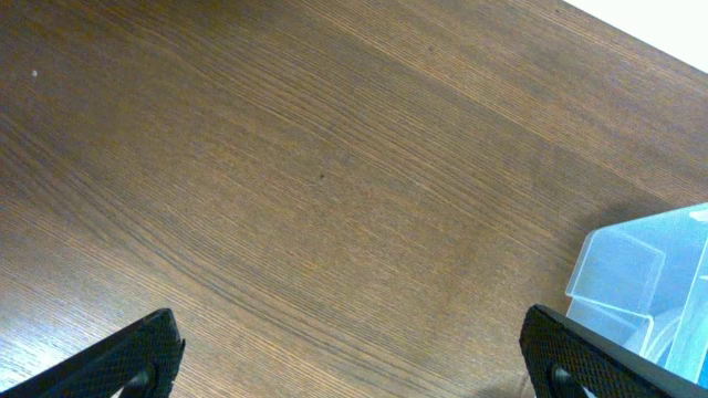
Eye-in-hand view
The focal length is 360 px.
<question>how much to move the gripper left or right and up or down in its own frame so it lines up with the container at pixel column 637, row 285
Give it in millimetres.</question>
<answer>Right by 256 mm and down by 139 mm</answer>
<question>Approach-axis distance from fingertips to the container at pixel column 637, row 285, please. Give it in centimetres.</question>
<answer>~18.5 cm</answer>
